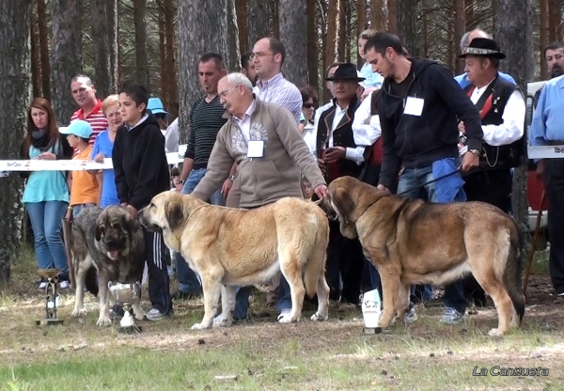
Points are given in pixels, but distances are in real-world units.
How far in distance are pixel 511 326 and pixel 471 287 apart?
1813 mm

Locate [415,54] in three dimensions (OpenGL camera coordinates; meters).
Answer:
(1.94, 2.06, -14.69)

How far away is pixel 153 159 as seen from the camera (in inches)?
359

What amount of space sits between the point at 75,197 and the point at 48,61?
72.1 feet

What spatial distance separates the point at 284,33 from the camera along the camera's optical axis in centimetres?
1852

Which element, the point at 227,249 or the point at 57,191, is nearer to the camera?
the point at 227,249

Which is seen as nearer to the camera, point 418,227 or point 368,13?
point 418,227

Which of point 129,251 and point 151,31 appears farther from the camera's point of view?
point 151,31

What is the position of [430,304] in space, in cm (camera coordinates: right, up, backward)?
(139, -101, -942)

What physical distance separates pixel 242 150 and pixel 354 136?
1088 mm

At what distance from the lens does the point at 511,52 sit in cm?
1223

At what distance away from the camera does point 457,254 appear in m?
7.46

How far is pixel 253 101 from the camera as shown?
28.9 feet

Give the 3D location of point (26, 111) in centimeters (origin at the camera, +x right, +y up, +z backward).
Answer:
(-341, 112, -1345)

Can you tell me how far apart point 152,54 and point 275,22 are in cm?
777

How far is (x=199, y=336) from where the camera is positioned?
8078 millimetres

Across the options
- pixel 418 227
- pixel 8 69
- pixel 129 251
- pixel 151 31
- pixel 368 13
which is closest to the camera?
pixel 418 227

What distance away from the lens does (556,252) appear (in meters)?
9.51

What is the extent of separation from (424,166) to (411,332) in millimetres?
1368

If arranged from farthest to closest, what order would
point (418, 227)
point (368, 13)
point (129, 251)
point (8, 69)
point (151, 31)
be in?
point (151, 31)
point (368, 13)
point (8, 69)
point (129, 251)
point (418, 227)

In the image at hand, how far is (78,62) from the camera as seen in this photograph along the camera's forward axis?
56.2 ft

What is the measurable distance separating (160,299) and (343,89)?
8.53ft

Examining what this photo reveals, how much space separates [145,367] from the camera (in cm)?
644
